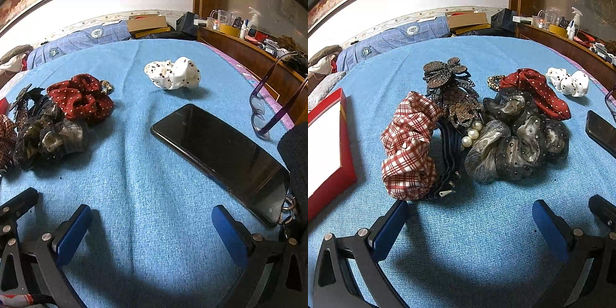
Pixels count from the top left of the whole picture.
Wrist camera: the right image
Does the gap between the lens and the beaded butterfly clip at (446, 71) exceed 0.05 m? Write 1 for yes and 0 for no. 1
Report the point-to-point distance between the plaid scrunchie at (409, 147) and the beaded butterfly clip at (446, 71). Report lengths in m. Number only. 0.081
Order the plaid scrunchie at (409, 147) and the spot at pixel (360, 127) by distance to the camera: which is closest? plaid scrunchie at (409, 147)
How distant is the spot at pixel (411, 194) from the spot at pixel (510, 256), in m? Number only. 0.086
The spot at pixel (510, 256) — depth, in m? Number only. 0.084
How far is the spot at pixel (411, 194) from me, looking through this camera, in m? Number only. 0.093
Looking at this photo, what's the depth of the spot at pixel (395, 219), in m? Number only. 0.083
